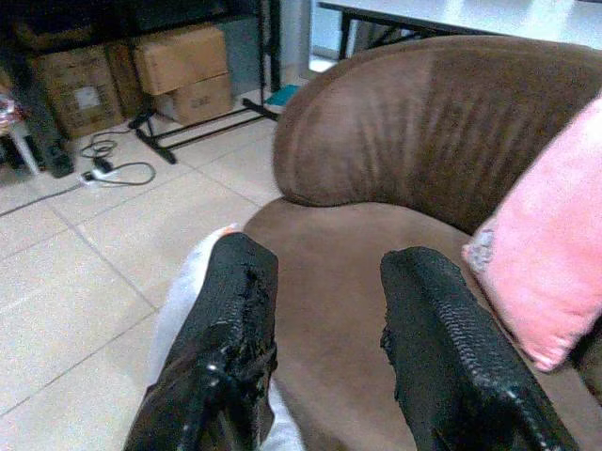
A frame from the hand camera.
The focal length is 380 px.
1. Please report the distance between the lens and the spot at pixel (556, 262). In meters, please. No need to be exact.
The spot at pixel (556, 262) sits about 0.54 m away.
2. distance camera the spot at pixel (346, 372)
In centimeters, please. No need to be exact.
Close to 57 cm.
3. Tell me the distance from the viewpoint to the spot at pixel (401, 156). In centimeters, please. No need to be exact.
It's roughly 85 cm from the lens.
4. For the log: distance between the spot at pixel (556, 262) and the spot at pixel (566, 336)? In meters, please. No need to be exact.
That's roughly 0.11 m.
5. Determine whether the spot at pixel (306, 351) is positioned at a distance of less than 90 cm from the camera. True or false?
true
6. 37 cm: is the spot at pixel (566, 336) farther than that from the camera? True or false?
true
